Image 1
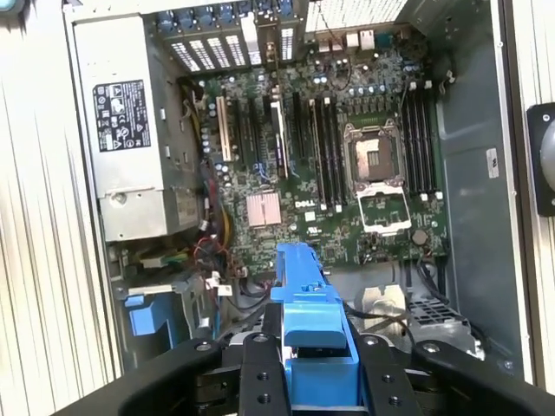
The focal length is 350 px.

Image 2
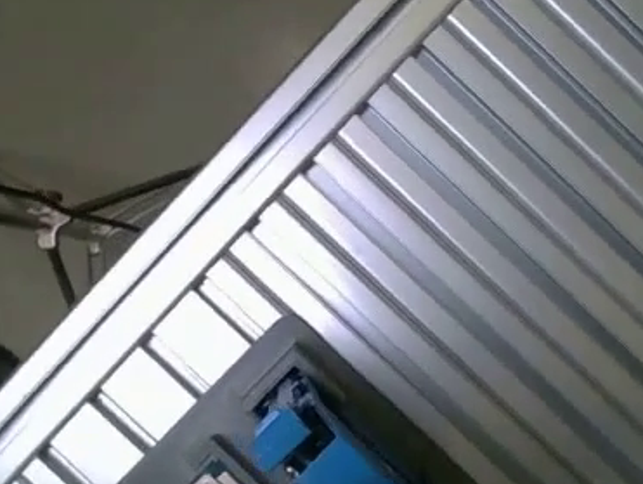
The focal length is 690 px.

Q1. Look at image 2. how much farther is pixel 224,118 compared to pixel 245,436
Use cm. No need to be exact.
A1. approx. 86 cm

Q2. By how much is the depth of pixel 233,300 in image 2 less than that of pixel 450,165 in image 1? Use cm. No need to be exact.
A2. 10 cm

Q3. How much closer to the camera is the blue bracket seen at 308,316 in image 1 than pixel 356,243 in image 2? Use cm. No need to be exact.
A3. 24 cm

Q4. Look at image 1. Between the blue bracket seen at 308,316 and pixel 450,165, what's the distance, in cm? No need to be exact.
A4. approx. 42 cm

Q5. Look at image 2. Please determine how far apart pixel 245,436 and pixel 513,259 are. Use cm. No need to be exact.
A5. approx. 16 cm

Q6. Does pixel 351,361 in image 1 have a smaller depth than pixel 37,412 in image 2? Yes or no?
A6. yes

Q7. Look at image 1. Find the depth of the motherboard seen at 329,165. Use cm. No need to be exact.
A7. approx. 48 cm

